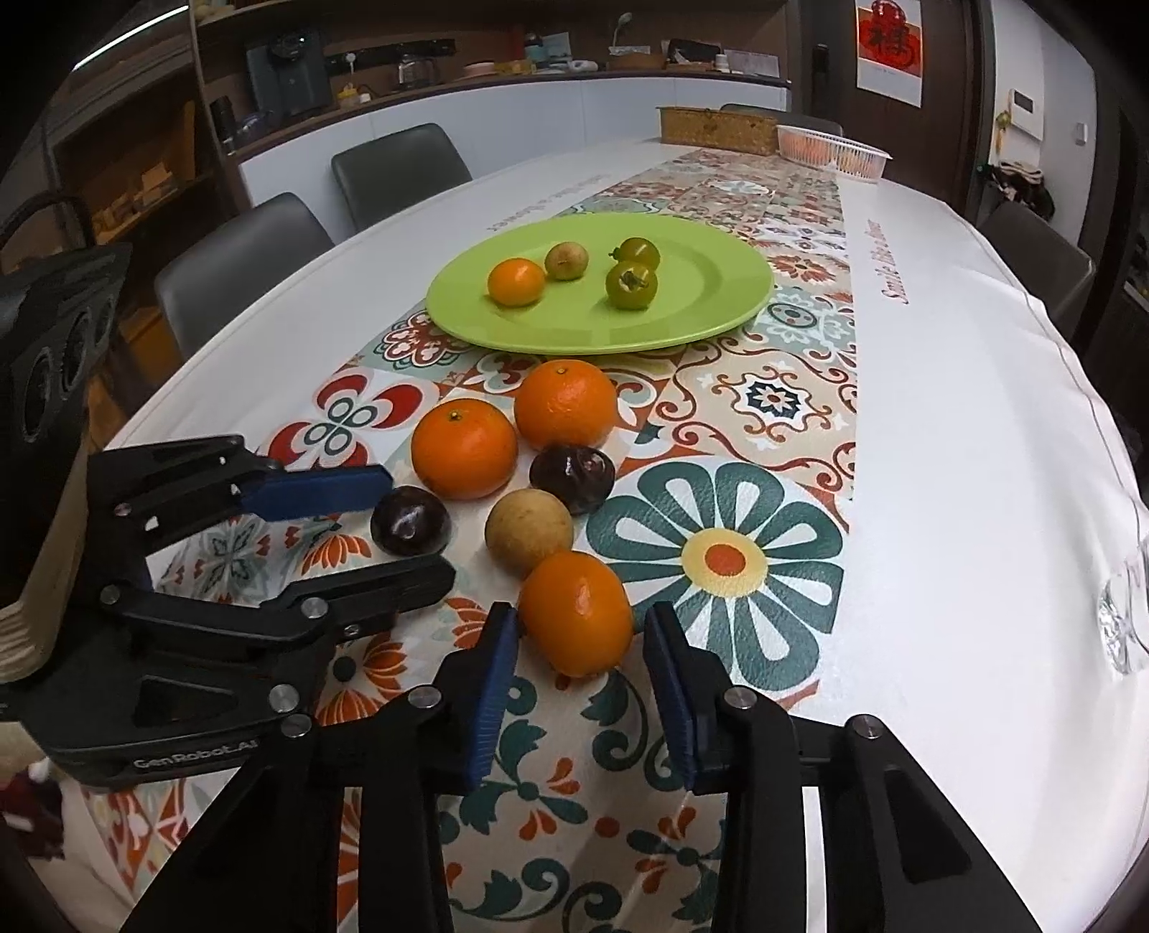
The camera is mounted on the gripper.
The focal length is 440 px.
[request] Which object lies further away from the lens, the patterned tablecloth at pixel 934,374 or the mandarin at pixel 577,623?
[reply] the patterned tablecloth
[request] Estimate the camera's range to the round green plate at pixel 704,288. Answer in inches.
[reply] 9.6 inches
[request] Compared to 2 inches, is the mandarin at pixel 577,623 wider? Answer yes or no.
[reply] no
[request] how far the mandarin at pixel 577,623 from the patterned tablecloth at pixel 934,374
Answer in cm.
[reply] 25.4 centimeters
